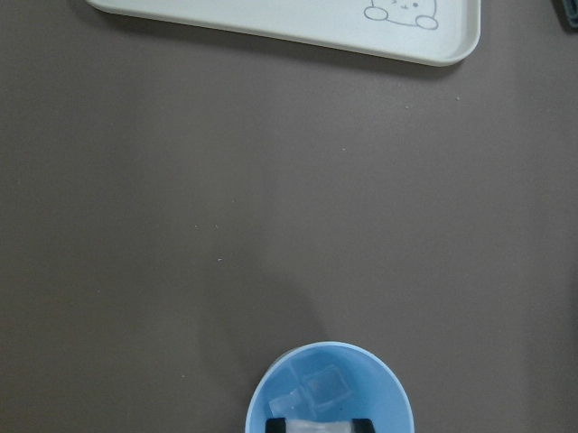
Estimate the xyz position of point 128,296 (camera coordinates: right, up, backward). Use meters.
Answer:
(-0.093, -0.045, -0.243)

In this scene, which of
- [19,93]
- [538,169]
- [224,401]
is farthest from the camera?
[538,169]

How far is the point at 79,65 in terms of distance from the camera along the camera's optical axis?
0.270 m

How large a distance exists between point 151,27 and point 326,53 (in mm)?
120

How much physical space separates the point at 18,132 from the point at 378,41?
0.242 meters

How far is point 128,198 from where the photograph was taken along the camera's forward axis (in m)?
0.255

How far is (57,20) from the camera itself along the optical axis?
27.5 cm

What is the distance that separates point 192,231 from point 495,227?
0.197 metres

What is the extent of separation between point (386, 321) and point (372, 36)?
0.194 meters

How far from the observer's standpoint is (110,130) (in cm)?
26.3

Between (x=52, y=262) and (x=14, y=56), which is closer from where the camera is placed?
(x=52, y=262)

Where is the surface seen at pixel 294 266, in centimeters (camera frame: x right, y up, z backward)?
(0.3, -2.9, -25.8)

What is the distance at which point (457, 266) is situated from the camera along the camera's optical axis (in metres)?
0.270

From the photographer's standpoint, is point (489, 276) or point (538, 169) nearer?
point (489, 276)

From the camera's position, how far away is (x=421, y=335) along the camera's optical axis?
0.258m

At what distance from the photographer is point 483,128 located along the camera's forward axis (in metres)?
0.294

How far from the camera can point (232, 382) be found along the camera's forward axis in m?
0.239

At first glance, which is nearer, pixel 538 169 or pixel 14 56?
pixel 14 56

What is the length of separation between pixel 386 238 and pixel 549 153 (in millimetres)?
138

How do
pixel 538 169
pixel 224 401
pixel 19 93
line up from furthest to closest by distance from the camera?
pixel 538 169
pixel 19 93
pixel 224 401

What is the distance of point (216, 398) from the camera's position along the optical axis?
23.6cm

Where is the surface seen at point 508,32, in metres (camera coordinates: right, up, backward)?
(0.165, 0.140, -0.315)

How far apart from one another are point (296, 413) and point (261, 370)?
1.21 inches
